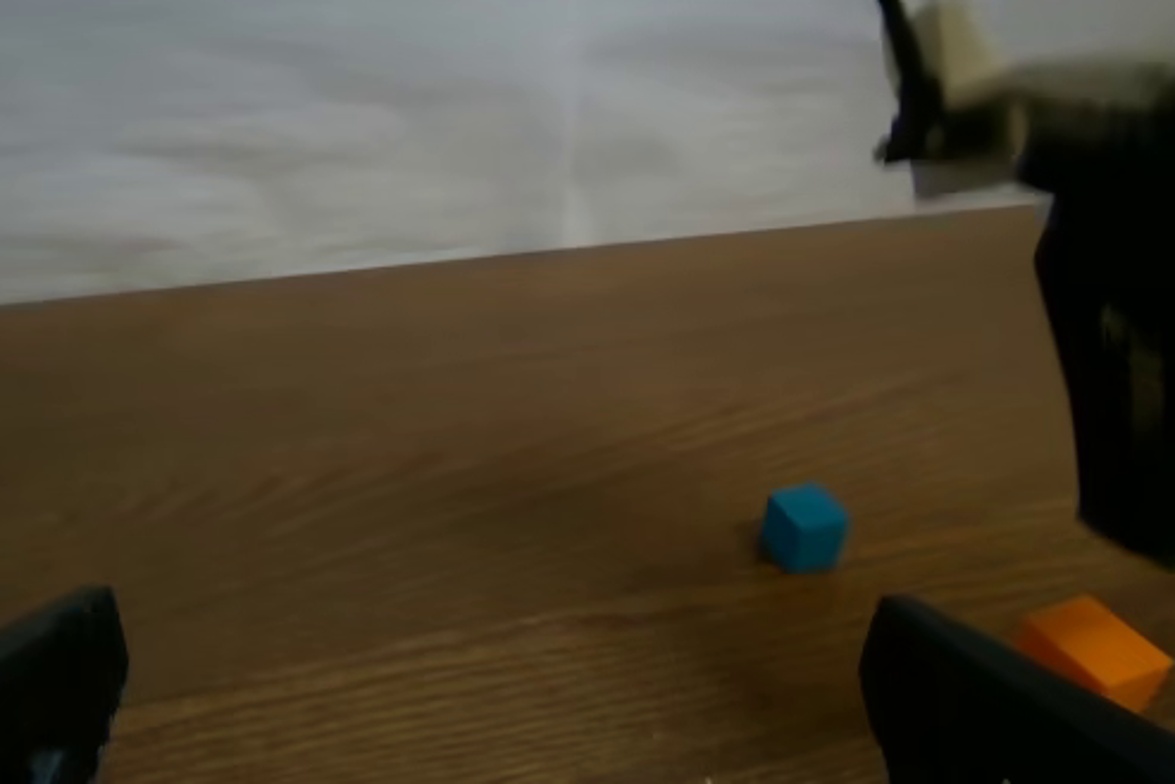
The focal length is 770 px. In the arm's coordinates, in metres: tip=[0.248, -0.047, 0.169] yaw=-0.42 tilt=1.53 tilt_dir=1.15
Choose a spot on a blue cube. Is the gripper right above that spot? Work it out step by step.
Blue cube: pixel (804, 530)
Going straight down, the gripper lands: below the image
Gap right in the image ≈ 0.136 m
Gap up in the image ≈ 0.198 m
Image right, in the arm's axes = (cos(yaw), sin(yaw)) = (cos(-0.42), sin(-0.42)) = (0.913, -0.408)
Image up, in the arm's axes = (-sin(yaw), cos(yaw)) = (0.408, 0.913)
Move = gap right × image right + gap up × image up = 0.136 × (0.913, -0.408) + 0.198 × (0.408, 0.913) = (0.205, 0.125) m
Target = tip + move = (0.248, -0.047) + (0.205, 0.125) = (0.453, 0.078) m
Distance to move = √(0.205² + 0.125²) = 0.240 m
Lined up (within 0.02 m)? 0.240 ≥ 0.02, so no
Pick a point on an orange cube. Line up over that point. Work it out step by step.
Orange cube: pixel (1095, 646)
Going straight down, the gripper lands: below the image
Gap right in the image ≈ 0.183 m
Gap up in the image ≈ 0.098 m
Image right, in the arm's axes = (cos(yaw), sin(yaw)) = (cos(-0.42), sin(-0.42)) = (0.913, -0.408)
Image up, in the arm's axes = (-sin(yaw), cos(yaw)) = (0.408, 0.913)
Move = gap right × image right + gap up × image up = 0.183 × (0.913, -0.408) + 0.098 × (0.408, 0.913) = (0.207, 0.015) m
Target = tip + move = (0.248, -0.047) + (0.207, 0.015) = (0.455, -0.032) m
Distance to move = √(0.207² + 0.015²) = 0.208 m
Lined up to begin with (within 0.02 m)? 0.208 ≥ 0.02, so no
